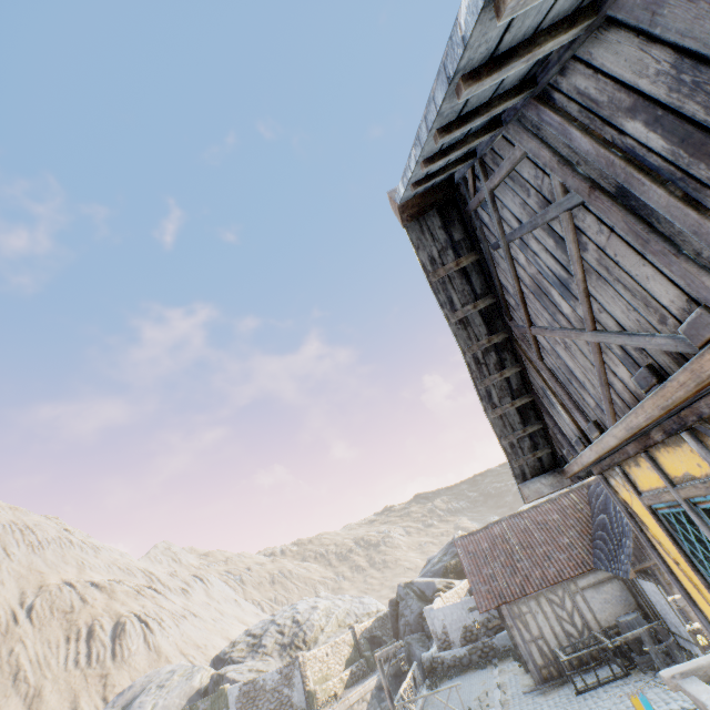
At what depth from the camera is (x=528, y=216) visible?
2736mm

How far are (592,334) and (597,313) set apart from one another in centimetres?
19

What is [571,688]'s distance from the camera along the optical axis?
13406 millimetres

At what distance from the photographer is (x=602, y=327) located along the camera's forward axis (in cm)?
250

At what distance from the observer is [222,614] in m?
75.8

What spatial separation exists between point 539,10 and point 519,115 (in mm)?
1104

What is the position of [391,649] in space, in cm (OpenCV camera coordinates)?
(167, 1368, 1648)

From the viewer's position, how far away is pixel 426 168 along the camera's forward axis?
2.47 meters

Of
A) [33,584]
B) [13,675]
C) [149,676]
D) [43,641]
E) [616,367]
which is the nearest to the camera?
[616,367]

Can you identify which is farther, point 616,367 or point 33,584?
point 33,584

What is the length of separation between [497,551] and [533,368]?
17902 millimetres

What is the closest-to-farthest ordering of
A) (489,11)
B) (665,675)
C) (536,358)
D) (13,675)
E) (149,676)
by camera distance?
(489,11) < (536,358) < (665,675) < (149,676) < (13,675)

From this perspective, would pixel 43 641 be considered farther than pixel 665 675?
Yes

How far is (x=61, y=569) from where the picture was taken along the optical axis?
6756 cm

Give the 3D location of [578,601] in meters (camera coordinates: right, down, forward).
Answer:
(9.56, 10.55, 15.18)

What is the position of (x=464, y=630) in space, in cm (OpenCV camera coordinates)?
(650, 1640, 2112)

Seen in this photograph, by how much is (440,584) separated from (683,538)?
33650mm

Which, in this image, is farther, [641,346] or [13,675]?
[13,675]

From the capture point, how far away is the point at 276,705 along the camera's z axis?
25188 millimetres

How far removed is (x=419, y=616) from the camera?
29438 millimetres

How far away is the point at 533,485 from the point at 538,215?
13.1ft

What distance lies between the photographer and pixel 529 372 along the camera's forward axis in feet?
14.5

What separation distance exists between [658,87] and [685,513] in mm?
3430
